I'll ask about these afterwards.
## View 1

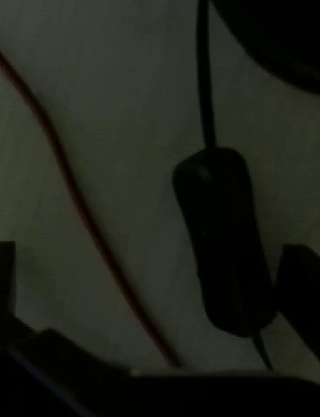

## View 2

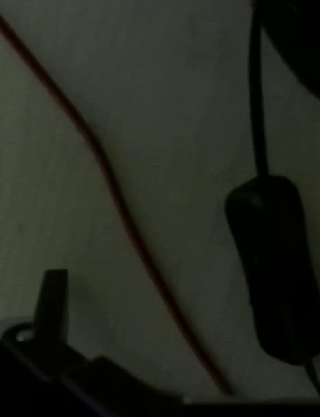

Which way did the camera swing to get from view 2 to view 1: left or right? right
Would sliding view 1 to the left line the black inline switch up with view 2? no
